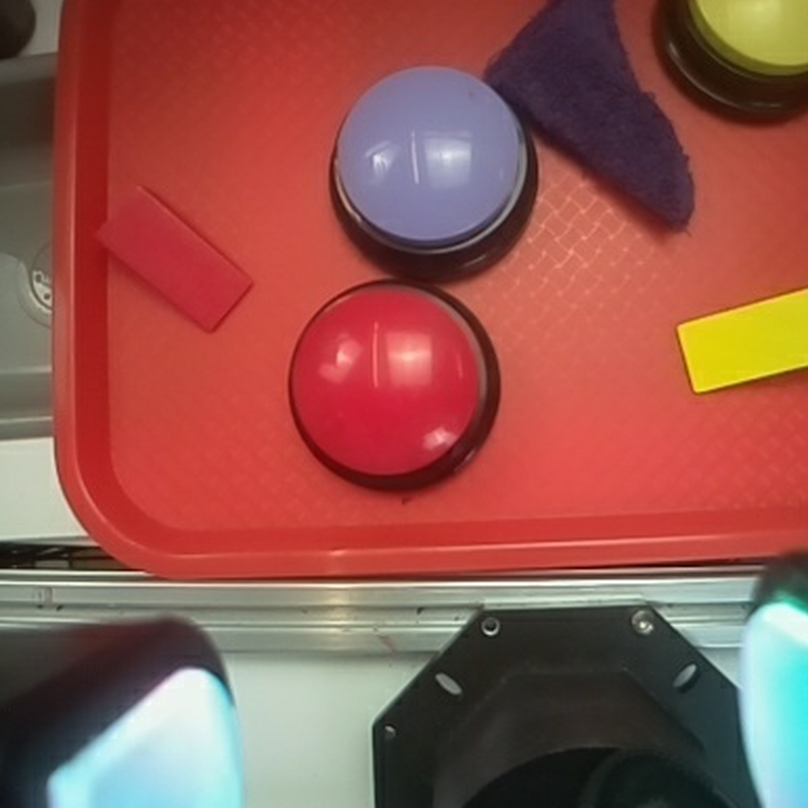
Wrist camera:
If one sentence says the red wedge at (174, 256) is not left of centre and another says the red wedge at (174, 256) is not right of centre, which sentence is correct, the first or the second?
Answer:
the second
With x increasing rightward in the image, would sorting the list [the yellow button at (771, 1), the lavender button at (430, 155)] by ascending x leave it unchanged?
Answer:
no
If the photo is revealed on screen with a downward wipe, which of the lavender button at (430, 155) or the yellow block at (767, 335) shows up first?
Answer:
the lavender button
